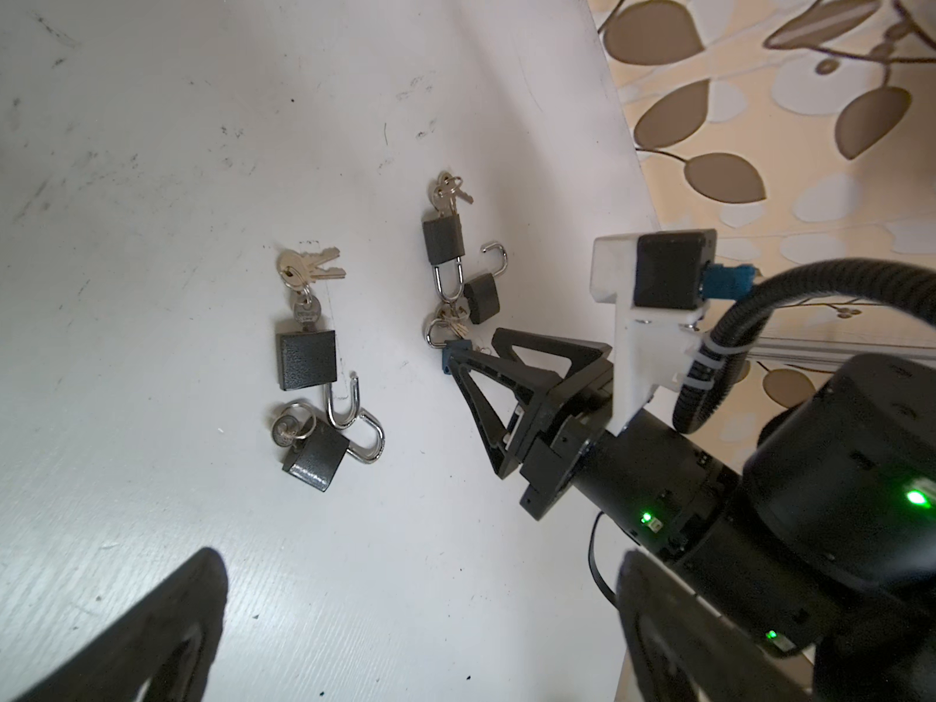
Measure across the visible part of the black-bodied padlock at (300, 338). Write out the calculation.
True size ≈ 3.1 cm
Edge pixels: (277, 340), (334, 336)
Apparent size = √((334 − 277)² + (340 − 336)²) = 57 px
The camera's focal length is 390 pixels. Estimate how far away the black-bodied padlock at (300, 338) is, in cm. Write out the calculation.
Depth = focal length × true size ÷ apparent size = 390 × 3.1 ÷ 57 = 21.2 cm
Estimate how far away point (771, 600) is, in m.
0.161
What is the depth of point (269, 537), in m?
0.219
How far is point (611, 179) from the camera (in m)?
0.478
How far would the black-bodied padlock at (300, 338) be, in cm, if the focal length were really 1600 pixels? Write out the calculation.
Depth = focal length × true size ÷ apparent size = 1600 × 3.1 ÷ 57 = 87.0 cm
